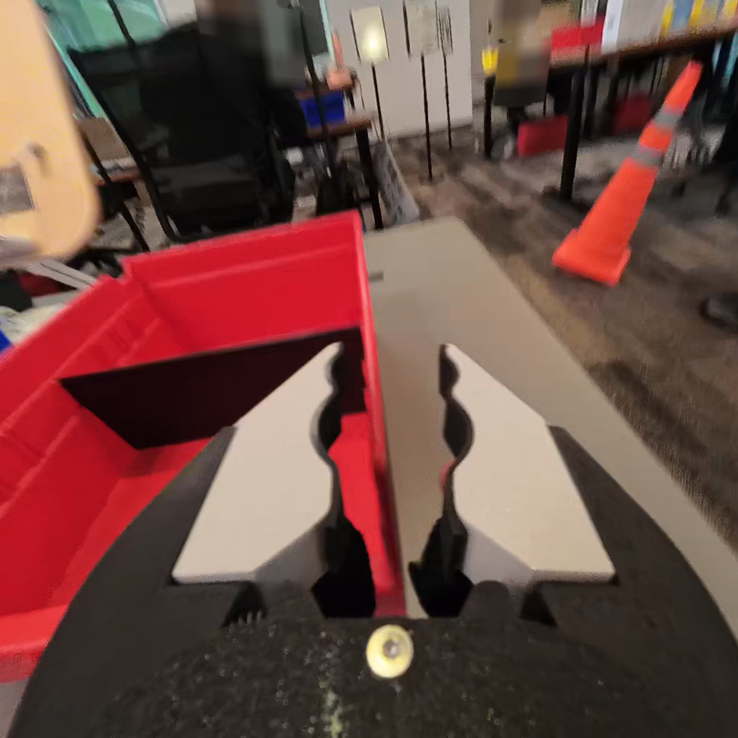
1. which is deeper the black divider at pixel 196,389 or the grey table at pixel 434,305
The grey table.
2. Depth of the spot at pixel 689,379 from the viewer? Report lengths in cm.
111 cm.
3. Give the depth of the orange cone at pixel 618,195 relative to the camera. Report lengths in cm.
150 cm.
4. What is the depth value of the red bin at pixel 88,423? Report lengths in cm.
27 cm.
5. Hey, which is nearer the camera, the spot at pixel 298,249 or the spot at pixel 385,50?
The spot at pixel 298,249.
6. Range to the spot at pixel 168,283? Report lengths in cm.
36 cm.
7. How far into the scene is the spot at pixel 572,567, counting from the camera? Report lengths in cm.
6 cm.
